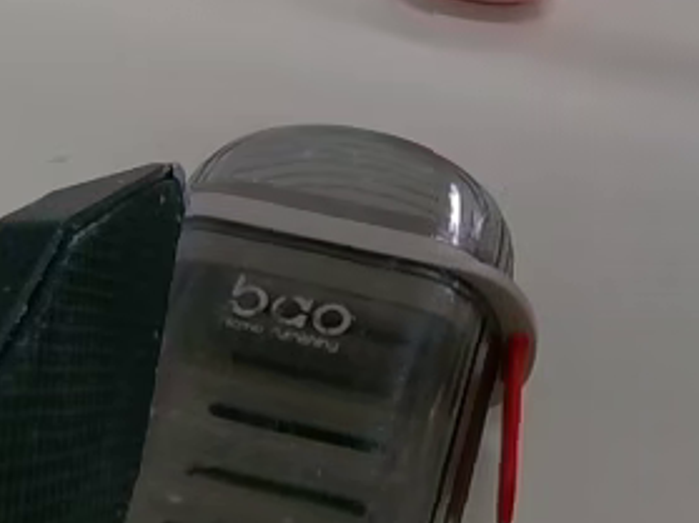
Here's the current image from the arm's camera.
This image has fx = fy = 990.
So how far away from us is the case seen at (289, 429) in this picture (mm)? ~157mm
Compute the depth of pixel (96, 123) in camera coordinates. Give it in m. ~0.264m
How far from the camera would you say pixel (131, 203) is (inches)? ~3.4in
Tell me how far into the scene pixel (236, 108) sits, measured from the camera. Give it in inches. ~10.6in
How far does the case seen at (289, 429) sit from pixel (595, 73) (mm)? ~172mm
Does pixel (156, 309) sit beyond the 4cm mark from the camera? yep
